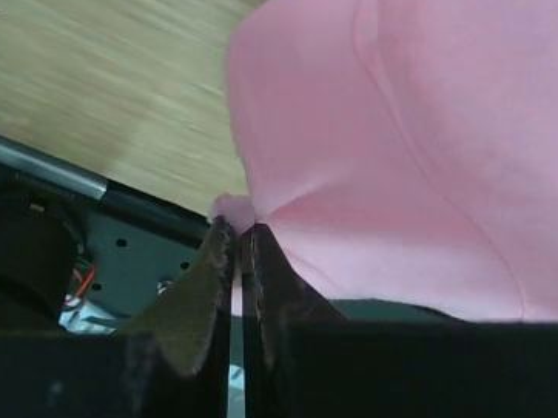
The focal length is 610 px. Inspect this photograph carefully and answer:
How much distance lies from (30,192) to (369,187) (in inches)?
7.05

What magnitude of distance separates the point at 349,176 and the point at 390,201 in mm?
27

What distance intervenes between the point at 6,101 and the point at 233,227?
200mm

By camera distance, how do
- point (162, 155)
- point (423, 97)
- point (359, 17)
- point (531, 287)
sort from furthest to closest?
point (531, 287), point (162, 155), point (423, 97), point (359, 17)

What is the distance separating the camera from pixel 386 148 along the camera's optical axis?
30.7 centimetres

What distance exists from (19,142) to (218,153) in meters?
0.10

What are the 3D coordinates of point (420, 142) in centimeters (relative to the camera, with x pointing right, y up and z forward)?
(7.1, 3.4, 30.6)

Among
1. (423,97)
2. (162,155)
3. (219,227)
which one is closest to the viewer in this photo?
(219,227)

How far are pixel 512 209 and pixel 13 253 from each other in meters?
0.26

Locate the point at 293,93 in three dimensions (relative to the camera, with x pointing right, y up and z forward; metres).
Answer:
(0.007, 0.055, 0.284)

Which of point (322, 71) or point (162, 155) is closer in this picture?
point (322, 71)

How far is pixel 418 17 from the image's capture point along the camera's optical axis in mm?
269

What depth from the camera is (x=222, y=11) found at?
0.27 m

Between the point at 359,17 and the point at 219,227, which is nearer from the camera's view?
the point at 219,227

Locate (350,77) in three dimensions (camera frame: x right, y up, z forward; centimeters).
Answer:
(3.4, 6.2, 28.4)

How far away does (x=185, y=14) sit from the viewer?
27.0cm

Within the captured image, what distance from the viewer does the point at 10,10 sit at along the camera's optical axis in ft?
0.86

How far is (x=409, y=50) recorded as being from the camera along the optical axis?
277mm

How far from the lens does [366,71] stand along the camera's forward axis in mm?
283

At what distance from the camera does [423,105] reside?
0.29 metres

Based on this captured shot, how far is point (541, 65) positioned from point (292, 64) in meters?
0.12

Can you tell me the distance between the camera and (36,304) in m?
0.28

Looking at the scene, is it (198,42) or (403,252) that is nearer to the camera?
(198,42)
